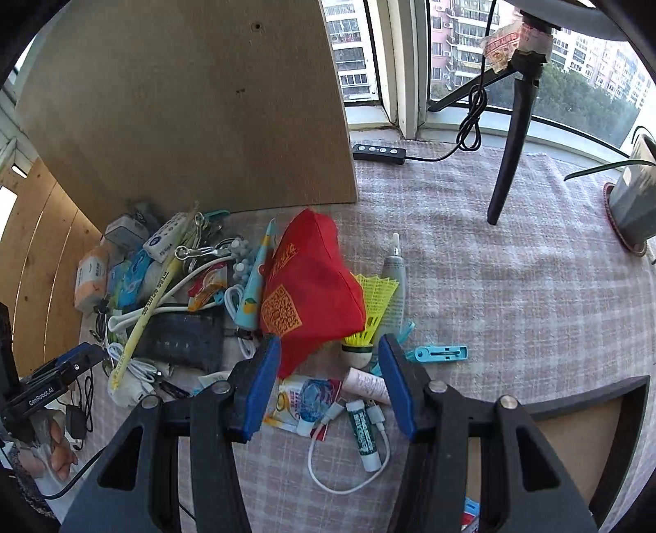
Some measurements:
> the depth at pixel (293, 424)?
0.208 m
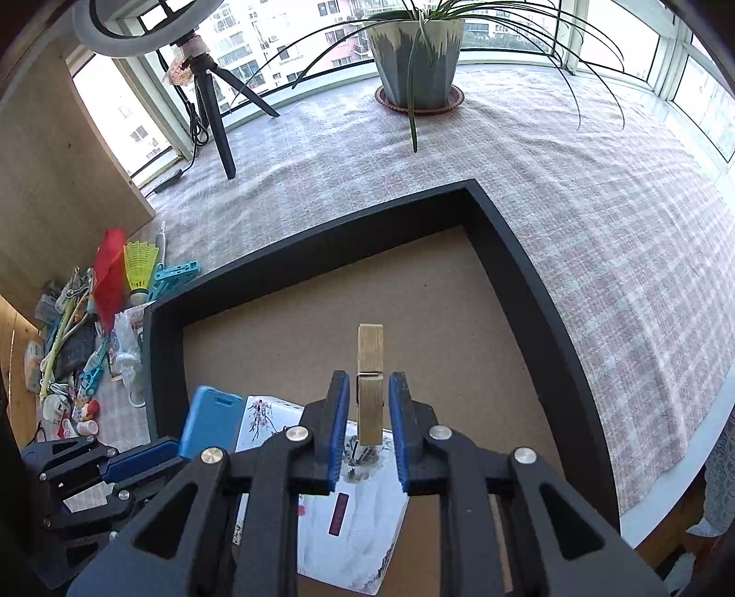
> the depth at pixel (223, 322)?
0.244 m
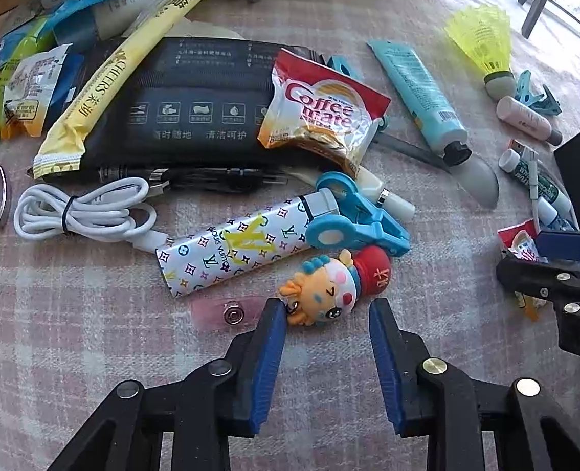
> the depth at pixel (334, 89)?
0.144 m
